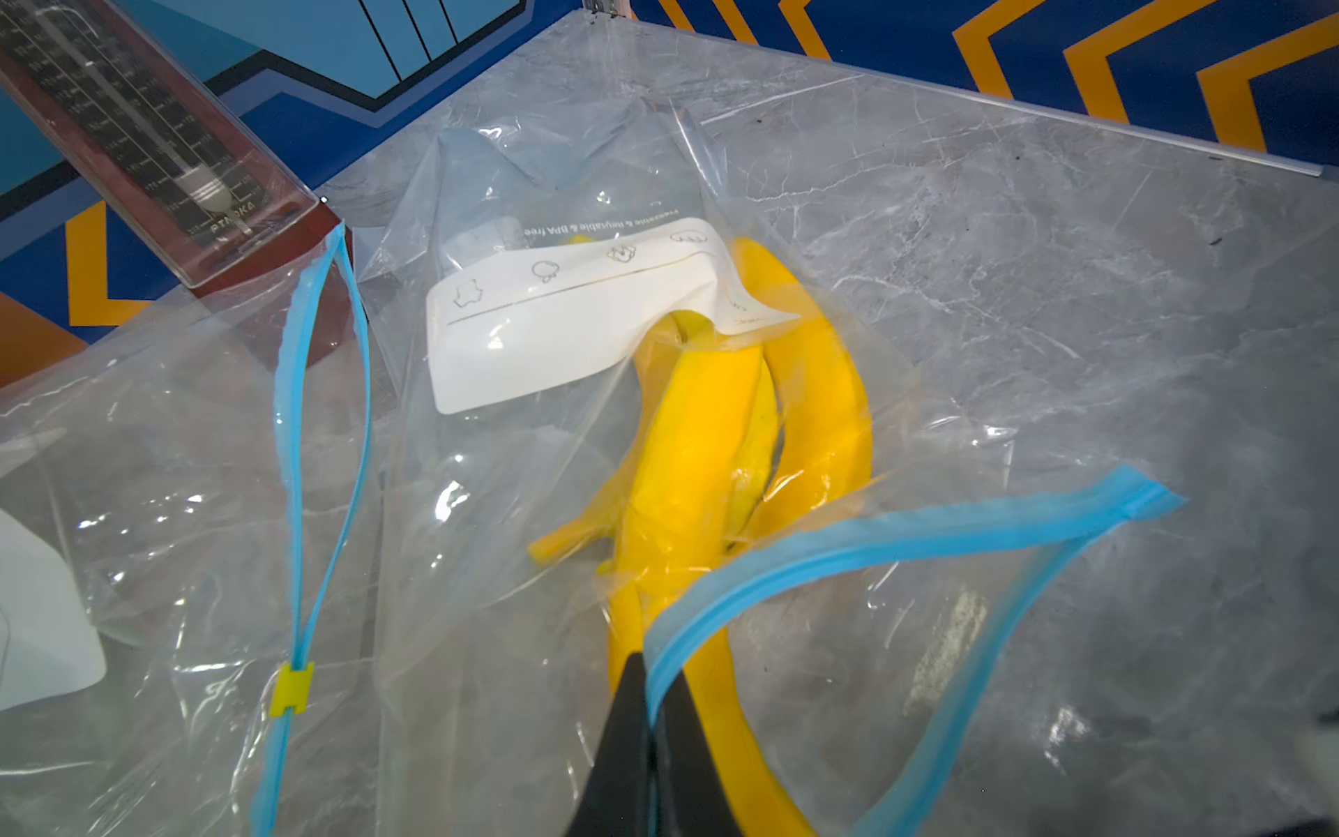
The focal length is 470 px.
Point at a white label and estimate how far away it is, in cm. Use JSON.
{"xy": [537, 318], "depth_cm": 20.4}
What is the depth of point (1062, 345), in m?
0.238
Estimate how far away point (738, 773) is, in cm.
14.5
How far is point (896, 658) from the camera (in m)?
0.181
